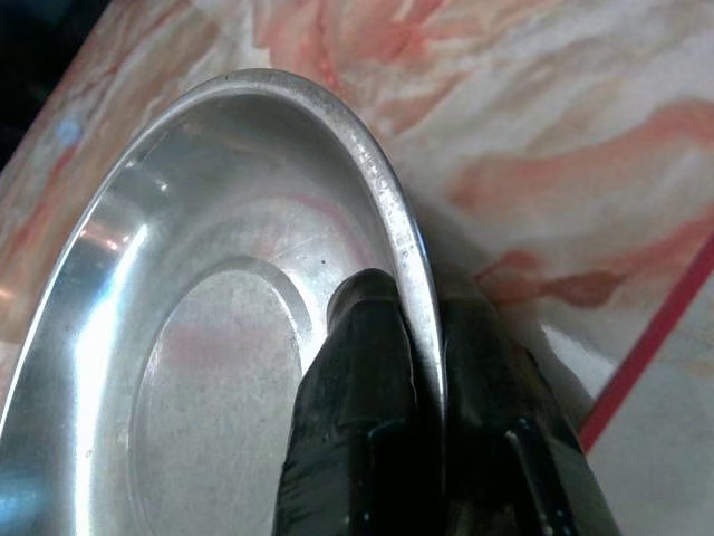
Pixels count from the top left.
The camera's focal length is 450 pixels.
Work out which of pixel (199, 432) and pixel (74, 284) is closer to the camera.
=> Pixel (199, 432)
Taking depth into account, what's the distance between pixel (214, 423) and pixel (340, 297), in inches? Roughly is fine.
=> 3 inches
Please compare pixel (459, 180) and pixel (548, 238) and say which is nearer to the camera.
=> Pixel (548, 238)
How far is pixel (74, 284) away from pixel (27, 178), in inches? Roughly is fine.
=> 20 inches
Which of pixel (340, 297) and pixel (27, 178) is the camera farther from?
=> Pixel (27, 178)
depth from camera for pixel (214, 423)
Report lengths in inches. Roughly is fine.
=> 6 inches
